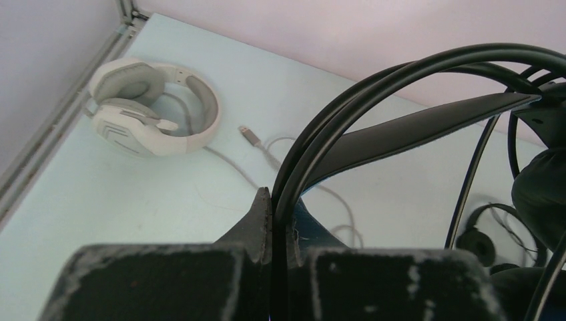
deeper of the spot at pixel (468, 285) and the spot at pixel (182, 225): The spot at pixel (182, 225).
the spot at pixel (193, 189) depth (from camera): 49.6 centimeters.
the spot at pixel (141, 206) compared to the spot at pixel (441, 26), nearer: The spot at pixel (141, 206).
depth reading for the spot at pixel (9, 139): 46.5 centimeters.
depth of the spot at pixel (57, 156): 46.4 centimeters.
